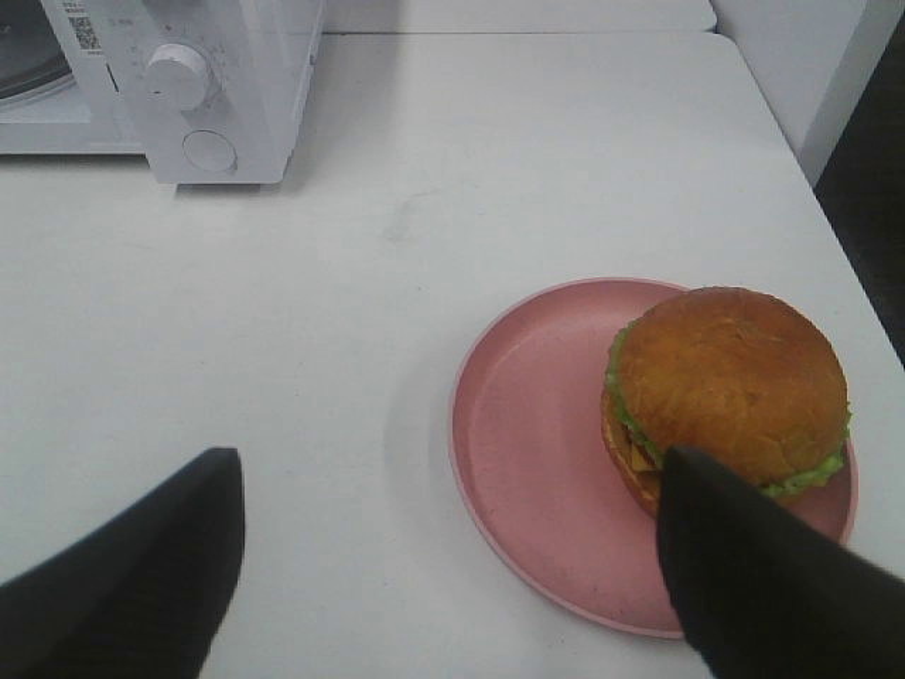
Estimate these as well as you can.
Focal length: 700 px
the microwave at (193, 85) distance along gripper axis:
0.36m
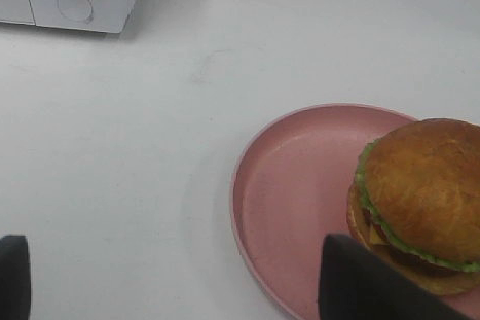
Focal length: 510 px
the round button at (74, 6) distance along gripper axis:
0.42m
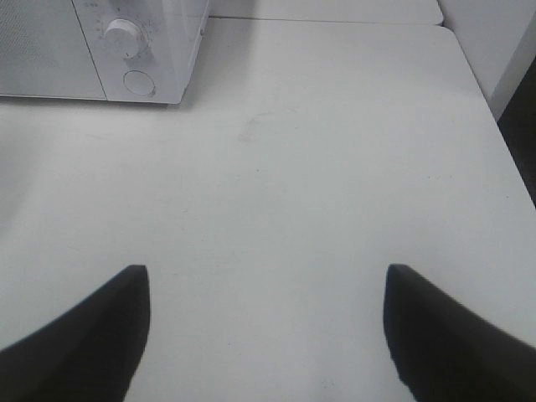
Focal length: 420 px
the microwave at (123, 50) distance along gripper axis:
0.37m
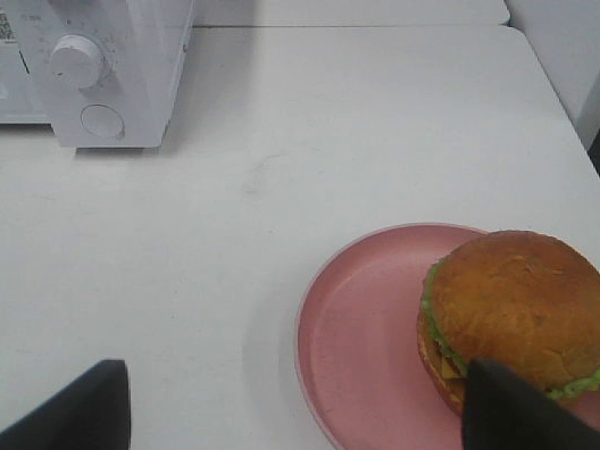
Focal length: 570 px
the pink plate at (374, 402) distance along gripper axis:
0.20m
